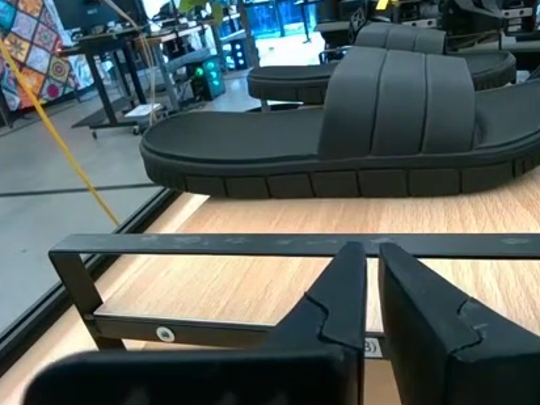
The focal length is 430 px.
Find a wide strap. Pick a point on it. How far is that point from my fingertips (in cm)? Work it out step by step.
Where the fingertips would meet: at (370, 256), depth: about 11.0 cm
Wide strap: at (399, 98), depth: about 21.5 cm
Forward = object depth - fingertip depth = 21.5 - 11.0 = 10.5 cm
Right of the fingertips: about 2.4 cm
Down from the fingertips: about -6.1 cm
Straight-line distance = sqrt(forward^2 + right^2 + down^2) = sqrt(10.5^2 + 2.4^2 + (-6.1)^2) = 12.4 cm
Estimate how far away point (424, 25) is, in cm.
52.8
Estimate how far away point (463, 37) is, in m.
0.494
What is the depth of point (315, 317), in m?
0.066
